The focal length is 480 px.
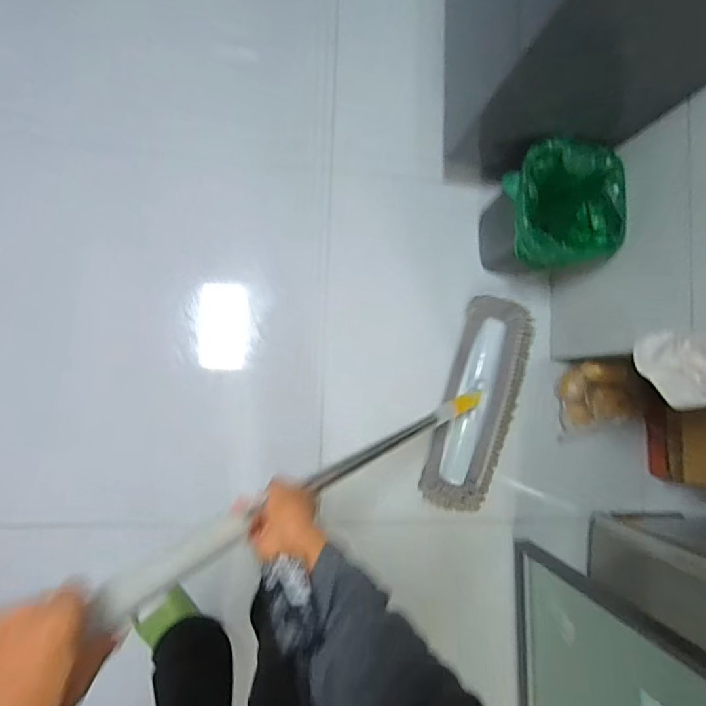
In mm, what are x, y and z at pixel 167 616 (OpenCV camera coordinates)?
(-364, 517, 933)

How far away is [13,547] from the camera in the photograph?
1.00 meters

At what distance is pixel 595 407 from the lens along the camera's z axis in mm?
1035

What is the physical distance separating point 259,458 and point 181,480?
0.626 ft

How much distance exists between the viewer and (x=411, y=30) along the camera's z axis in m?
1.10

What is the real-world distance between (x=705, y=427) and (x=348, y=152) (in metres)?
0.96

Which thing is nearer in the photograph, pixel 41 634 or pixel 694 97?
pixel 41 634

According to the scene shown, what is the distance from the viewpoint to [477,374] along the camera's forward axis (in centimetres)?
109.1

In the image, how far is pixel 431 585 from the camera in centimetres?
103.2

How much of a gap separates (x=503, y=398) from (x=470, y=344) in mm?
143

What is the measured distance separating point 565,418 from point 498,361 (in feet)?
0.68

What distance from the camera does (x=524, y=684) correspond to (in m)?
1.05

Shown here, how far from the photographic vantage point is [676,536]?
1160mm

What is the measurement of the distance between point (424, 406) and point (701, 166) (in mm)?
663

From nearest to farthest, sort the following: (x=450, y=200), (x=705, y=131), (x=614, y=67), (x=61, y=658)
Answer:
1. (x=61, y=658)
2. (x=705, y=131)
3. (x=614, y=67)
4. (x=450, y=200)

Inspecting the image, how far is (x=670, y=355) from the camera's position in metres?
0.69

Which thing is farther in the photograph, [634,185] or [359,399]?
[359,399]

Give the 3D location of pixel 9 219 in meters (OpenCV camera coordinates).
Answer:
(-0.747, -0.290, 1.034)

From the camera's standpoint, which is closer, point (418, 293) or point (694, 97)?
point (694, 97)

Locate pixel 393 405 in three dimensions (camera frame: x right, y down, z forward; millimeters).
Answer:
(92, 119, 1091)

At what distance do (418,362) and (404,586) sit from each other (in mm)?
494

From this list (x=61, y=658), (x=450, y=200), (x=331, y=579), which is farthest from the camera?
(x=450, y=200)

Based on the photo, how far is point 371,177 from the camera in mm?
1102
